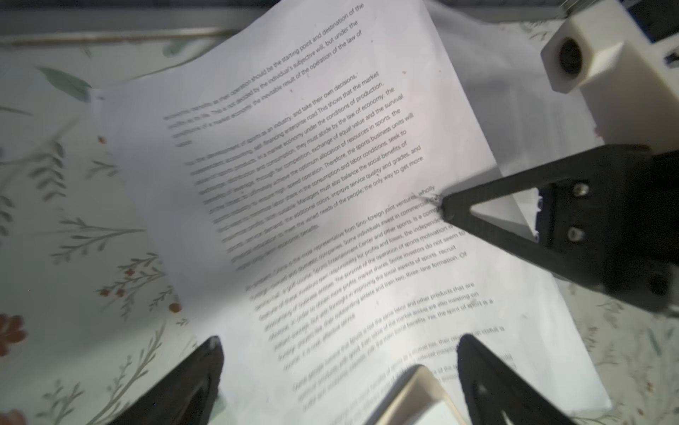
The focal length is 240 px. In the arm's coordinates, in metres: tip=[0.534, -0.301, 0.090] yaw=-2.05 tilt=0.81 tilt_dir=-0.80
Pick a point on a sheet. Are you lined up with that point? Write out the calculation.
Sheet: pixel (312, 184)
Spot straight below the gripper: (305, 328)
Gap right in the picture: about 0.000 m
Gap up in the picture: about 0.088 m
Picture right, in the arm's axes = (cos(yaw), sin(yaw)) = (cos(-2.05), sin(-2.05)) = (-0.461, -0.887)
Picture up, in the arm's axes = (-sin(yaw), cos(yaw)) = (0.887, -0.461)
Move = gap right * picture right + gap up * picture up = 0.000 * (-0.461, -0.887) + 0.088 * (0.887, -0.461) = (0.078, -0.041) m
Target = tip + move = (0.534, -0.301) + (0.078, -0.041) = (0.612, -0.342) m
Length of the move = sqrt(0.078^2 + (-0.041)^2) = 0.088 m
Lined up (within 0.02 m)? 0.088 >= 0.02, so no
